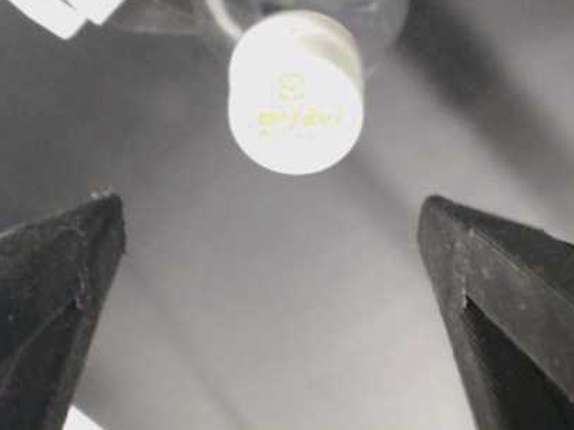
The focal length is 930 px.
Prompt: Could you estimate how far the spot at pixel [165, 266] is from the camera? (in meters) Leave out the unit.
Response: 0.455

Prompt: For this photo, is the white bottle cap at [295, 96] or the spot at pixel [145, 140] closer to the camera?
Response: white bottle cap at [295, 96]

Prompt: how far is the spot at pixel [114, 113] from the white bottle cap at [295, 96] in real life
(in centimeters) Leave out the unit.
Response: 23.2

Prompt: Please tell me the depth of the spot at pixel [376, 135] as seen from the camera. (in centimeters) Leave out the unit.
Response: 40.9

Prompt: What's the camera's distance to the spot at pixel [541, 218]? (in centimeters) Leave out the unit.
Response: 42.3

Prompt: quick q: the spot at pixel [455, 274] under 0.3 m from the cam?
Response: Yes.

